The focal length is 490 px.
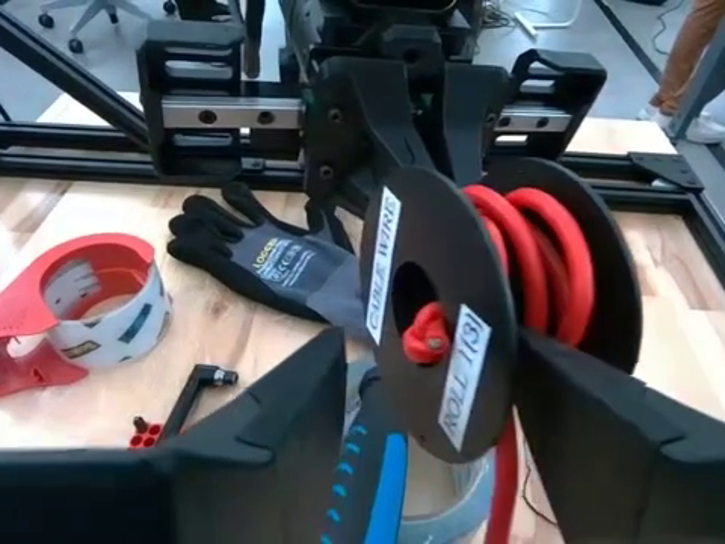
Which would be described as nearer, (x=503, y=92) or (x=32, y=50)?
(x=503, y=92)

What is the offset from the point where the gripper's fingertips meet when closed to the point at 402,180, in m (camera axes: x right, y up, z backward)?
(-0.004, 0.040, -0.010)

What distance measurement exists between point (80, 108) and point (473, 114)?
578 mm

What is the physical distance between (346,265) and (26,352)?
23.2 centimetres

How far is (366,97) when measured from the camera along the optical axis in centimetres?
16.0

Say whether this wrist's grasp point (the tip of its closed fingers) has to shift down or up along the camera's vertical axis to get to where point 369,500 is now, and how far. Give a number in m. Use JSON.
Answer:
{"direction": "down", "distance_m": 0.074}

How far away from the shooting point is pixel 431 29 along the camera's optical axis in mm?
175

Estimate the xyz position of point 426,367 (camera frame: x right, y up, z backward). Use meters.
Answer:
(0.016, -0.023, -0.118)

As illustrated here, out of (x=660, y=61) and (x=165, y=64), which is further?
(x=660, y=61)

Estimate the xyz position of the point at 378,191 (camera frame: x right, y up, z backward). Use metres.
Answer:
(0.004, 0.022, -0.132)

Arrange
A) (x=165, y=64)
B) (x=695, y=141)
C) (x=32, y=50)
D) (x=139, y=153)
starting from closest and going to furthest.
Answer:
(x=165, y=64) → (x=32, y=50) → (x=139, y=153) → (x=695, y=141)

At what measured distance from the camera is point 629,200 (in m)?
0.48

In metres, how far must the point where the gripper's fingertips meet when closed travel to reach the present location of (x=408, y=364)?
0.02

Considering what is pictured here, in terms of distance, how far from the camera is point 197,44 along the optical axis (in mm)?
159

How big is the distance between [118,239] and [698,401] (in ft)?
1.45

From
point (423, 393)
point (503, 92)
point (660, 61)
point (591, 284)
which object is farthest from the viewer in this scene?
point (660, 61)

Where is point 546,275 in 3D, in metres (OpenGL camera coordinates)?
(0.040, -0.001, -0.104)

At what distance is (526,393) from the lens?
92mm

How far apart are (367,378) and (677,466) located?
0.21 m

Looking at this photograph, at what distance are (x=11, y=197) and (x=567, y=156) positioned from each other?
0.57 m

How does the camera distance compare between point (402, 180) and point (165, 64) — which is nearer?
point (402, 180)

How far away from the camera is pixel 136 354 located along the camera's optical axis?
1.171ft

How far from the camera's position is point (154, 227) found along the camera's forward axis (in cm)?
45.9

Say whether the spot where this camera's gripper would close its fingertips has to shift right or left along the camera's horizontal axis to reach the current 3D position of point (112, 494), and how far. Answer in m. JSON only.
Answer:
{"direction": "left", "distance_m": 0.032}

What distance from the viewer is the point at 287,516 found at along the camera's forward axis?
2.47 inches

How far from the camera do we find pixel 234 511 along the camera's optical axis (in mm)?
46

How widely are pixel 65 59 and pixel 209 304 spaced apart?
0.815ft
